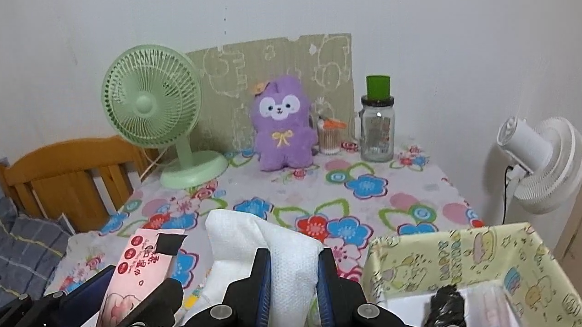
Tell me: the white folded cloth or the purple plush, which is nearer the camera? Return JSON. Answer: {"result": "white folded cloth"}
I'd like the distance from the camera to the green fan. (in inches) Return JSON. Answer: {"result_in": 18.4}
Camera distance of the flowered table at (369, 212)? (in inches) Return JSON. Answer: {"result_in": 18.2}
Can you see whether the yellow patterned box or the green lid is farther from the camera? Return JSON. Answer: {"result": "green lid"}
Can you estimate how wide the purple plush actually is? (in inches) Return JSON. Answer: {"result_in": 5.2}
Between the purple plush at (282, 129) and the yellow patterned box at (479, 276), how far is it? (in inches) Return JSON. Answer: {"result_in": 18.7}
